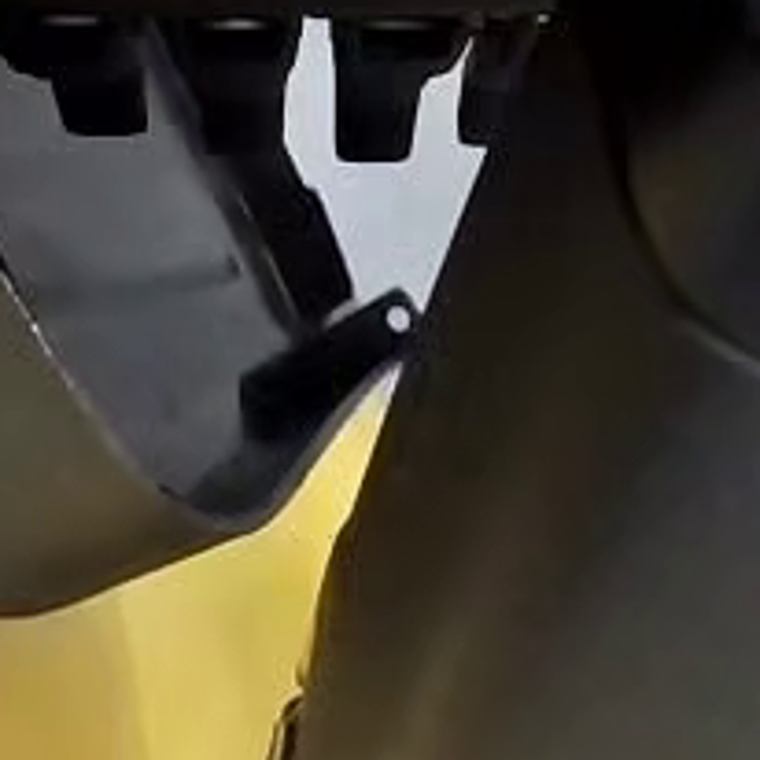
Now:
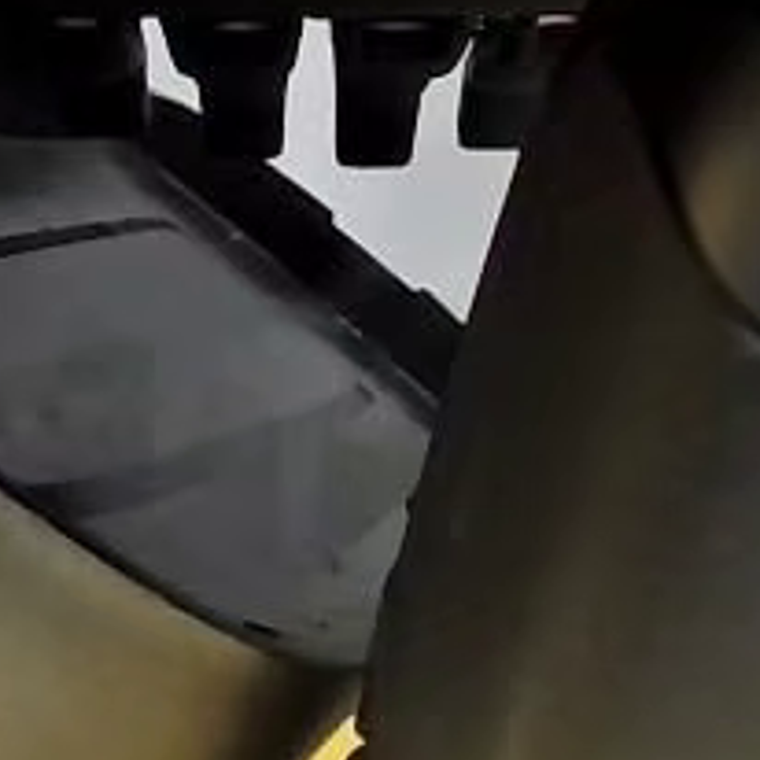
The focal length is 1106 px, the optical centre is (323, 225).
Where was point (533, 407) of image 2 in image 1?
on the gripper
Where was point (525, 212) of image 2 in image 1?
on the gripper
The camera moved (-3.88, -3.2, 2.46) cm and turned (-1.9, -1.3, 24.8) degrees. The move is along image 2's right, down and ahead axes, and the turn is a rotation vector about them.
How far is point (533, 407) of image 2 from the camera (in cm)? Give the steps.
Same point in image 1: it moves with the camera, so can't triangulate
Depth by eye ≈ 6.6 cm
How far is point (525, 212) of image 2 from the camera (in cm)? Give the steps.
Same point in image 1: it moves with the camera, so can't triangulate
Depth by eye ≈ 6.9 cm
